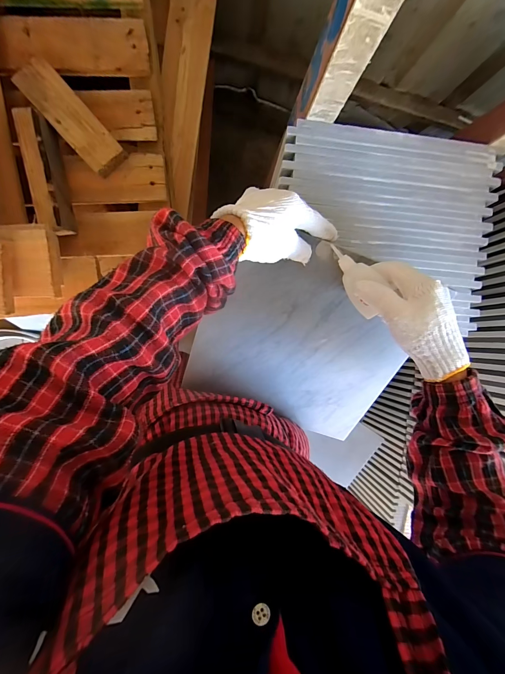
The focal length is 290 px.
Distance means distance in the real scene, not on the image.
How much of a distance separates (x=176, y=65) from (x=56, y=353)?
69.6cm

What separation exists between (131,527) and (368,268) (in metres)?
0.332

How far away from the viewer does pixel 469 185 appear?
42.2 centimetres

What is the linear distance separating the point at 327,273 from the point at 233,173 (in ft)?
3.455

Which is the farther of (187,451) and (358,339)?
(358,339)

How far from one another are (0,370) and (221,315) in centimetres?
26.4

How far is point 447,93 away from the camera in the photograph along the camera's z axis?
900 mm

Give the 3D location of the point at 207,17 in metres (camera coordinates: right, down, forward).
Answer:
(-0.090, -0.644, 0.587)

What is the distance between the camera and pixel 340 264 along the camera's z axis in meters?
0.351

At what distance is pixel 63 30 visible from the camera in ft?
1.549

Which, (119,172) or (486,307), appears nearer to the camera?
(119,172)

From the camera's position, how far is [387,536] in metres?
0.204

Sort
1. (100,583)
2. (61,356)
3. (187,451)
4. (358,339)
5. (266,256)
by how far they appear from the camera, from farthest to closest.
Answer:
(358,339)
(266,256)
(187,451)
(61,356)
(100,583)

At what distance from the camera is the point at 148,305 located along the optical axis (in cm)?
20.4

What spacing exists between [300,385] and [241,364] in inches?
4.01

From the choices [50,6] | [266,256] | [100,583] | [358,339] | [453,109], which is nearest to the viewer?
[100,583]

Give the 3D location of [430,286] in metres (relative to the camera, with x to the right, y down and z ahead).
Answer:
(0.181, -0.051, 0.295)

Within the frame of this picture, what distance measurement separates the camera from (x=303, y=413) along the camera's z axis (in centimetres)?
49.5

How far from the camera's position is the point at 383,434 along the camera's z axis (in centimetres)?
68.8

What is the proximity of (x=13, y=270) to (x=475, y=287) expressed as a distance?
0.652 meters

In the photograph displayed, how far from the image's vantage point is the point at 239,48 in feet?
2.819

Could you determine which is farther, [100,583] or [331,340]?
[331,340]

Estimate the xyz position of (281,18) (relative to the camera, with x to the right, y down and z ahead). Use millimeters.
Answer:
(76, -843, 769)
